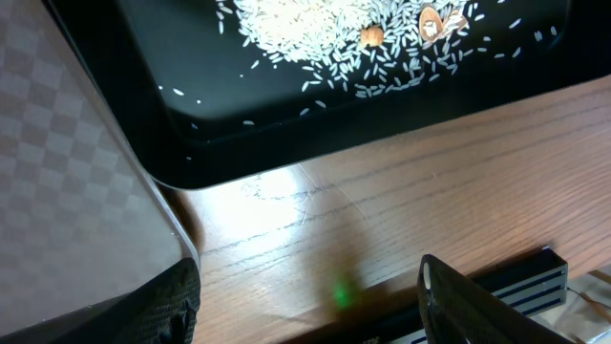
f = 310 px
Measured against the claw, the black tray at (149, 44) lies left.
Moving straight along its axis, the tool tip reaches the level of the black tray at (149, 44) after 10.4 cm.
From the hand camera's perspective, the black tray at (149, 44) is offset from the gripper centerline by 6.4 cm up.
